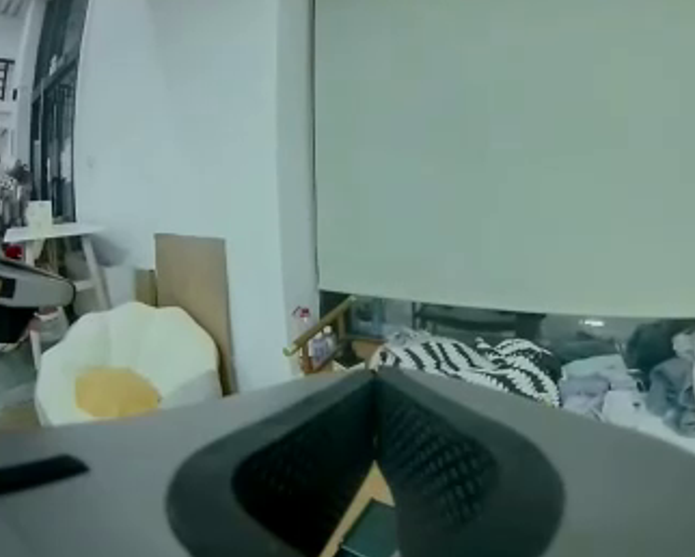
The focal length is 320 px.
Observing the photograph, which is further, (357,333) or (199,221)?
(357,333)

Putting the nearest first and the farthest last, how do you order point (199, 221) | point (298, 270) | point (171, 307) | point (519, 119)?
1. point (519, 119)
2. point (298, 270)
3. point (199, 221)
4. point (171, 307)

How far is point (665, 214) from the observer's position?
78.8 centimetres

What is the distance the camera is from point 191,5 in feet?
4.31

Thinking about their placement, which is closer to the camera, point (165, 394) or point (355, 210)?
point (355, 210)

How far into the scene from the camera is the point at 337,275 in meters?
1.48

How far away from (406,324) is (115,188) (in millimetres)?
2178

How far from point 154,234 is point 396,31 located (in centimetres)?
170.3

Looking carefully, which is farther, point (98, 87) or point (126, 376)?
point (98, 87)

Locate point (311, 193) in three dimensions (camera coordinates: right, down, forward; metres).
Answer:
(-0.165, -0.380, 1.436)

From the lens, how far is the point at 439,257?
1.23 m

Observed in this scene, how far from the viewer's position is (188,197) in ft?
5.15

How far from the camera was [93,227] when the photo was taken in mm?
1772

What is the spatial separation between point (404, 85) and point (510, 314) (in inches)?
48.97

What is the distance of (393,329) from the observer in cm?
197.9

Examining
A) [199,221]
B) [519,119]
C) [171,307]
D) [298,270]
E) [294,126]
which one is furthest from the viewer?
[171,307]

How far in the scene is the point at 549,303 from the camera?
3.493 ft

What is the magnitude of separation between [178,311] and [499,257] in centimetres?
157.5

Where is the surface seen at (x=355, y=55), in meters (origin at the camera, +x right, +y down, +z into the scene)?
(0.016, -0.929, 1.166)

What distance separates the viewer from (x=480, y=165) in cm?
105.6

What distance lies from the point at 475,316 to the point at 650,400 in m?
0.95

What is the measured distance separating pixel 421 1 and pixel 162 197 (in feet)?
5.40

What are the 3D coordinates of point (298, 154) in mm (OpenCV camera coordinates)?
(-217, -526, 1330)
